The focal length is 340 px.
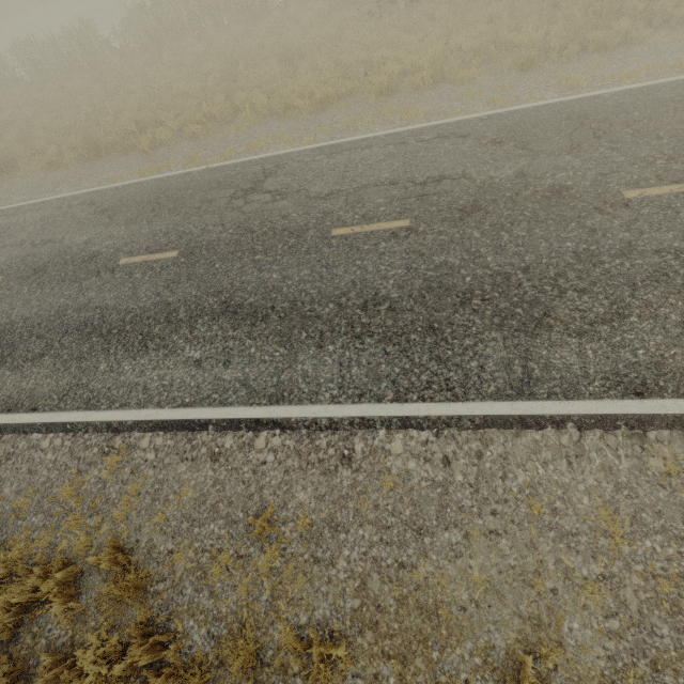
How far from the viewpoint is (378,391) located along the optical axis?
487 centimetres

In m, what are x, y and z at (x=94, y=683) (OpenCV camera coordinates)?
(-2.76, 3.80, 3.81)

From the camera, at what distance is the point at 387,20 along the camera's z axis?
12.6 meters

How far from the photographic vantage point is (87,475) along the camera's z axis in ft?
17.4

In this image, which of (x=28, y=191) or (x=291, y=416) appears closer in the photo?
(x=291, y=416)

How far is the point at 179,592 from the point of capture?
421 centimetres

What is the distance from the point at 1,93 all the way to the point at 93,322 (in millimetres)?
21693

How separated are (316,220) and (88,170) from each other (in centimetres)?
986

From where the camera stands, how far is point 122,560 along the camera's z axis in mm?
4367

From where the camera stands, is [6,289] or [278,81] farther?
[278,81]

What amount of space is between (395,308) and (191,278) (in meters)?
4.23

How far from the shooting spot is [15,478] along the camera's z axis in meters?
5.62

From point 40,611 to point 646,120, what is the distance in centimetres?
1258

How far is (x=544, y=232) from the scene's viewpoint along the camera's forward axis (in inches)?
221

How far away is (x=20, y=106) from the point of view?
17.6 metres

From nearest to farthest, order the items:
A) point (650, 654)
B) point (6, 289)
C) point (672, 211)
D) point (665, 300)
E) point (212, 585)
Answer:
point (650, 654)
point (212, 585)
point (665, 300)
point (672, 211)
point (6, 289)

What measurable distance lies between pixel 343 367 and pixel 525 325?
8.77 feet

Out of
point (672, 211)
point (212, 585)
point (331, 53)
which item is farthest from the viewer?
point (331, 53)

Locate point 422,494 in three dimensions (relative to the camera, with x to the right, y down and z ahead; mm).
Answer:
(994, 1875, 4211)

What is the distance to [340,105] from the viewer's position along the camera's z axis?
395 inches

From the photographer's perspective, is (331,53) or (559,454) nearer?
(559,454)

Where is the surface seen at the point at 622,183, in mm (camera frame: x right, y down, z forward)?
(4758, -2692, 5801)
